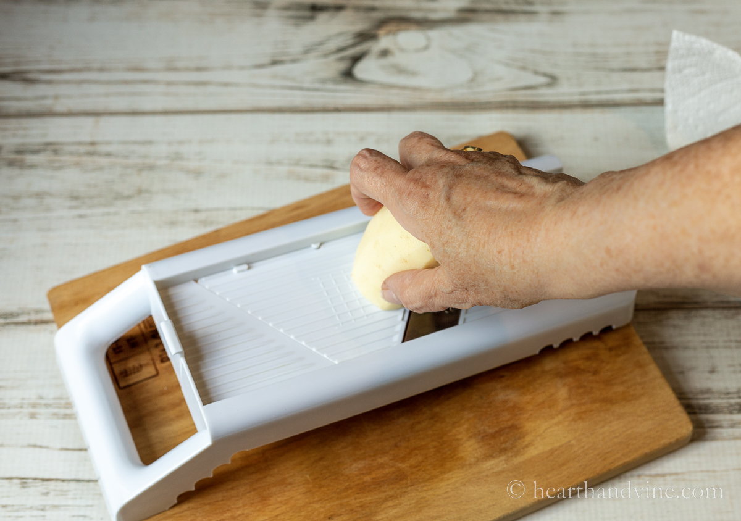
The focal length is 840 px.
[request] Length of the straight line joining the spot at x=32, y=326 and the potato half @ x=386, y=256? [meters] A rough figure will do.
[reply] 0.26 metres.
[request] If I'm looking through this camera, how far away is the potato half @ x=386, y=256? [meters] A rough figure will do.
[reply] 0.48 metres.
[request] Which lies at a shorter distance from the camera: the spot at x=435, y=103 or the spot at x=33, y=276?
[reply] The spot at x=33, y=276.
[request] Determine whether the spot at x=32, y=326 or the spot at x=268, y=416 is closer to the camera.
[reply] The spot at x=268, y=416.
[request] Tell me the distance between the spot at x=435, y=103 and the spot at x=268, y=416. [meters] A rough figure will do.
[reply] 0.33 metres.
